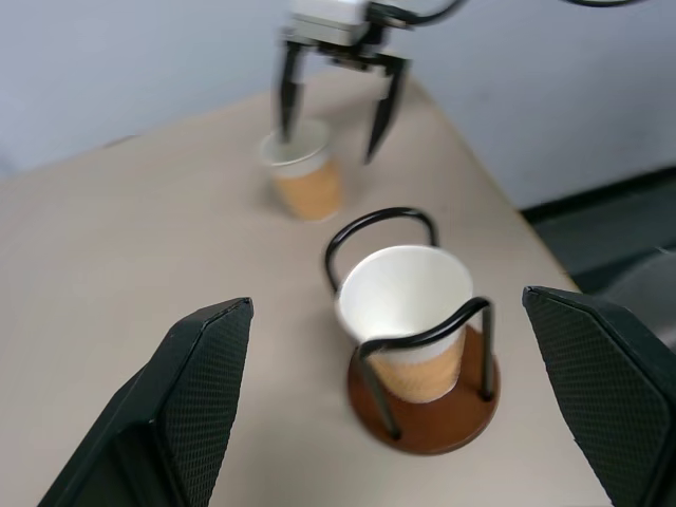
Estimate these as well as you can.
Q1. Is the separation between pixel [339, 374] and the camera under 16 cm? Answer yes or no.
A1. No.

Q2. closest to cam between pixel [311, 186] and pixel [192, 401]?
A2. I'd say pixel [192, 401].

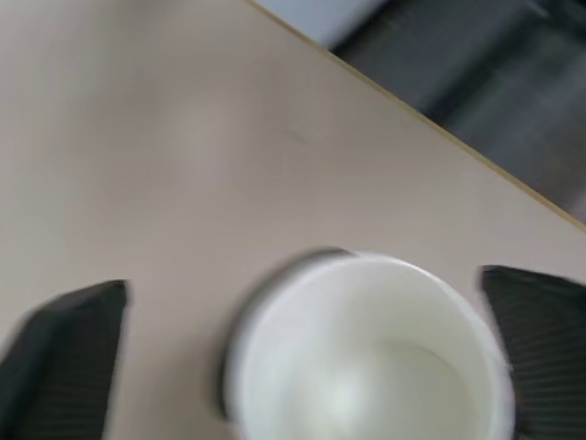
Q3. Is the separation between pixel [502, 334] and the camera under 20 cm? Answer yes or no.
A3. Yes.

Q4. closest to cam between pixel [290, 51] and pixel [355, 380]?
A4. I'd say pixel [355, 380].

